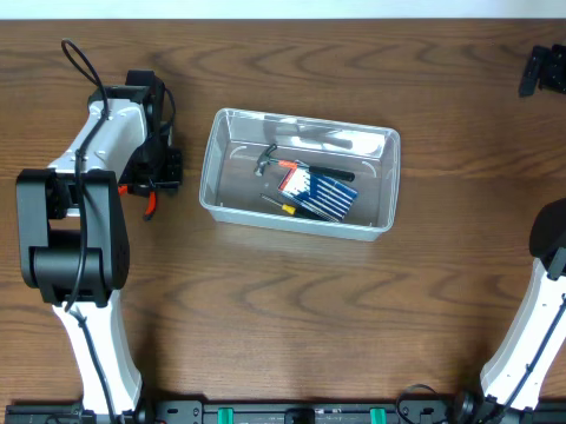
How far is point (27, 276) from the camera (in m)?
0.54
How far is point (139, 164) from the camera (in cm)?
82.0
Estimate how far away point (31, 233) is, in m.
0.53
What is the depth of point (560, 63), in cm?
72.5
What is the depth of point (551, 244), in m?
0.57
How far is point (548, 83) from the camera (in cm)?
72.2
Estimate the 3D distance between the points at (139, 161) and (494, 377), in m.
0.57
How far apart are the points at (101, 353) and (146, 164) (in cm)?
31.4
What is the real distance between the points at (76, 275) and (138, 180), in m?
0.34
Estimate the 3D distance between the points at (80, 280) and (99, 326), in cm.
7.3
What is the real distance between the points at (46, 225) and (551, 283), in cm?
53.9
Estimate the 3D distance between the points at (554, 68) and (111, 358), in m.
0.68
